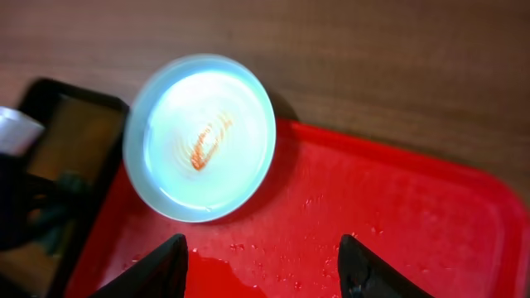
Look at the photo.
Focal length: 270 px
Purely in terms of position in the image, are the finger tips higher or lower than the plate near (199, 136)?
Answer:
Lower.
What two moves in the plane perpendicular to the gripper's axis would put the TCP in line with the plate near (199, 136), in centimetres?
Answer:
Left: 7.6 centimetres, down: 4.7 centimetres.
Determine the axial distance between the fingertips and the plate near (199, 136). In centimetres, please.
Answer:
22.0 centimetres.
